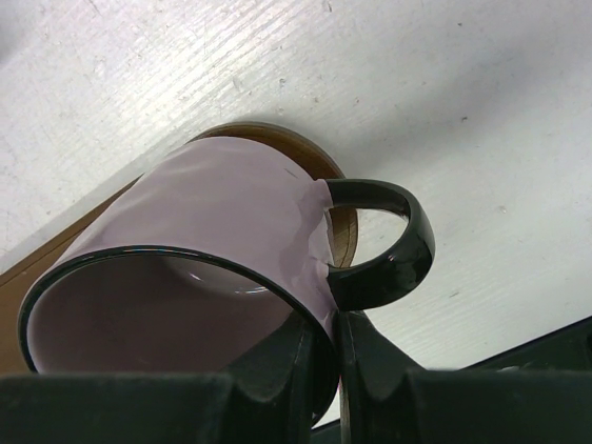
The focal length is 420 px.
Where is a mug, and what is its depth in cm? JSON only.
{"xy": [204, 257], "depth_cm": 9.4}
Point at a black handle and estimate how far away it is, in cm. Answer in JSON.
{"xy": [375, 283], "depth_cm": 11.2}
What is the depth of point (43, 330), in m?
0.116
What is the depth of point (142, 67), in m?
0.194
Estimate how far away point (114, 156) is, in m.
0.214
